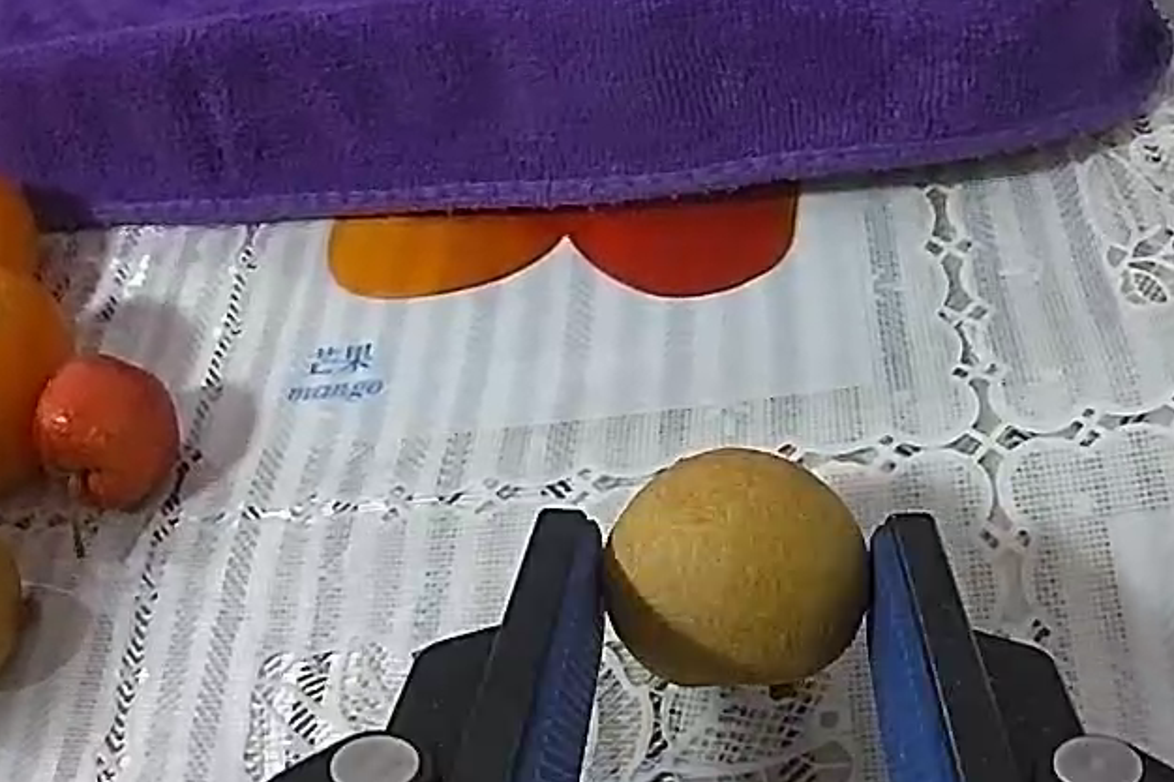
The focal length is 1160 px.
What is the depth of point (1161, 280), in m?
0.17
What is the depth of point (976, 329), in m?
0.17
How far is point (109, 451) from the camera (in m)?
0.15
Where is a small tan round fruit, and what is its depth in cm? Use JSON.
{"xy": [737, 563], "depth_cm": 11.0}
